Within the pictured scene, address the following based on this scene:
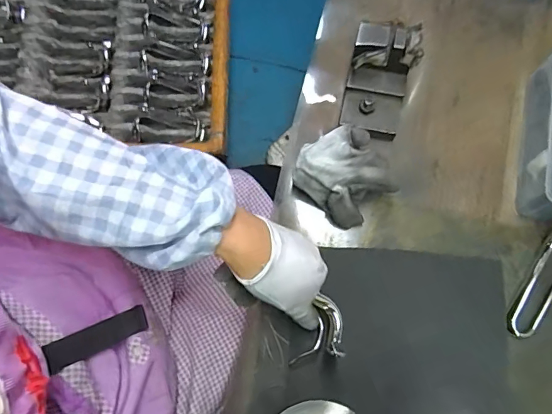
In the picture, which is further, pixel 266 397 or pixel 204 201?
pixel 266 397

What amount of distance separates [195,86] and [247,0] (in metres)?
0.765

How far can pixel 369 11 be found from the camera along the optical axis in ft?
1.663

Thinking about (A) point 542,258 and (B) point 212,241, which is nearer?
(B) point 212,241

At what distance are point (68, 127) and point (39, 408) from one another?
0.195m

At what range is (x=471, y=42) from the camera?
506 mm

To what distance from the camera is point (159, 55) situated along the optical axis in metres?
0.784

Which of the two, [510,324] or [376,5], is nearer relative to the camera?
[510,324]

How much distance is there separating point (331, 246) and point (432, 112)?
18.5 cm

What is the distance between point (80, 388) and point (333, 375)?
8.84 inches

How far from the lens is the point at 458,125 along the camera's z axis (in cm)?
47.4

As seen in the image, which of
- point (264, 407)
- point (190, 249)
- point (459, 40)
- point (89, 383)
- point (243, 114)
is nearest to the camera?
point (190, 249)

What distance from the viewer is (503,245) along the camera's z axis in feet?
1.469

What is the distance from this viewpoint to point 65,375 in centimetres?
35.5

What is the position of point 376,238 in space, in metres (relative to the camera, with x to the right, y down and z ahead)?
(0.104, 0.033, 0.448)

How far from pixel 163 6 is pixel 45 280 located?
0.596 metres

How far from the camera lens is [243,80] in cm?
141.4

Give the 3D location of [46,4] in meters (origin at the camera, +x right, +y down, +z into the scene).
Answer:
(-0.431, -0.380, 0.811)

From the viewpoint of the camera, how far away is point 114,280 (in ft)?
1.427

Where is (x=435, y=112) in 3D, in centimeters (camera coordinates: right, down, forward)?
(17.4, -10.3, 47.1)

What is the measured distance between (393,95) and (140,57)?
19.82 inches

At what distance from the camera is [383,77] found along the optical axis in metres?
0.466

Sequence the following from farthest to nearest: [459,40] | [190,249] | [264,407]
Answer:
[459,40] → [264,407] → [190,249]
